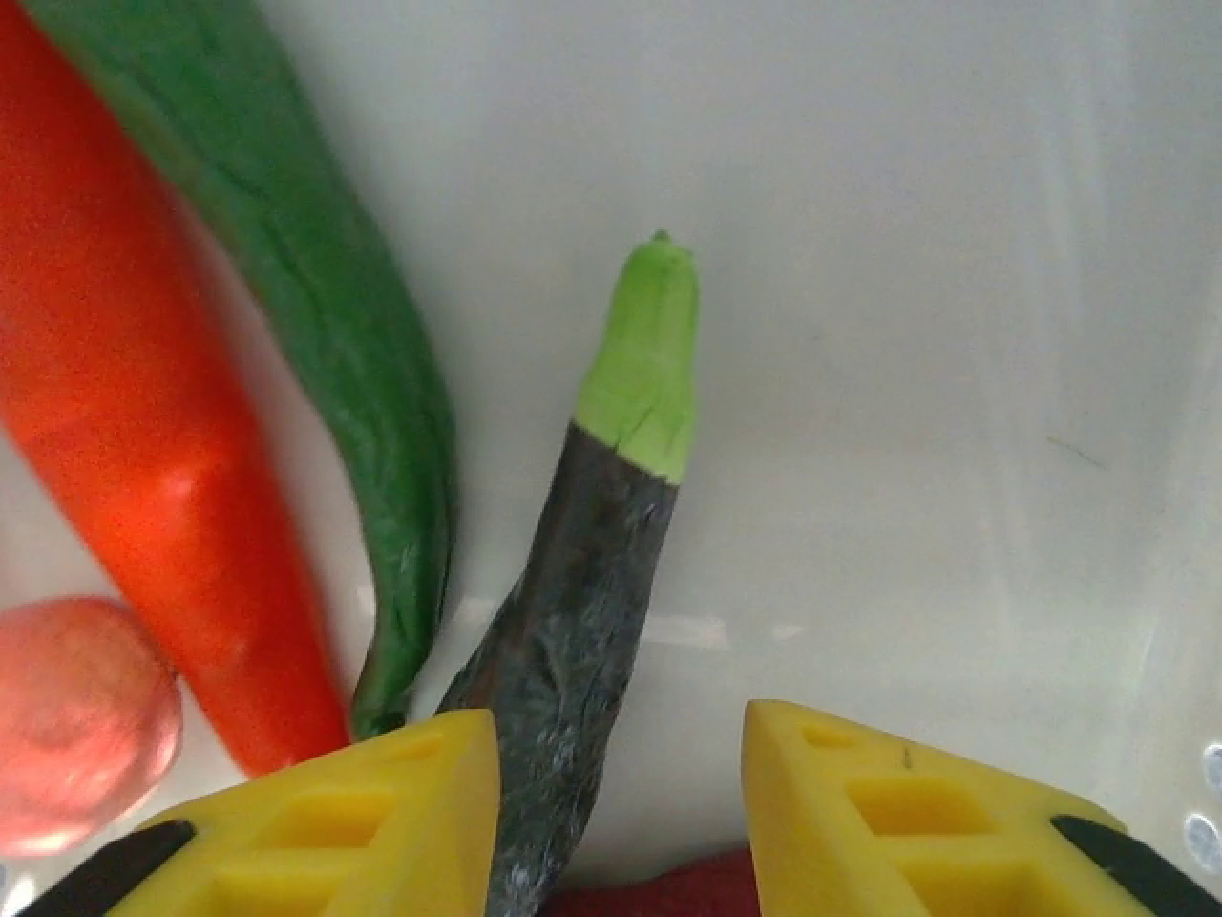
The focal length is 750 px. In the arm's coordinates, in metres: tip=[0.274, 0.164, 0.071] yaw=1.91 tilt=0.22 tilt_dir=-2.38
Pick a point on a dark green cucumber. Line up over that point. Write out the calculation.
Dark green cucumber: at (193, 75)
Spot straight below the gripper: (635, 639)
Offset right in the image ≈ -0.060 m
Offset up in the image ≈ 0.085 m
Image right, in the arm's axes = (cos(yaw), sin(yaw)) = (cos(1.91), sin(1.91)) = (-0.333, 0.943)
Image up, in the arm's axes = (-sin(yaw), cos(yaw)) = (-0.943, -0.333)
Move = offset right · image right + offset up · image up = -0.060 · (-0.333, 0.943) + 0.085 · (-0.943, -0.333) = (-0.060, -0.085) m
Target = tip + move = (0.274, 0.164) + (-0.060, -0.085) = (0.214, 0.079) m
Distance to move = √((-0.060)² + (-0.085)²) = 0.104 m
Lined up before the move (within 0.02 m)? 0.104 ≥ 0.02, so no
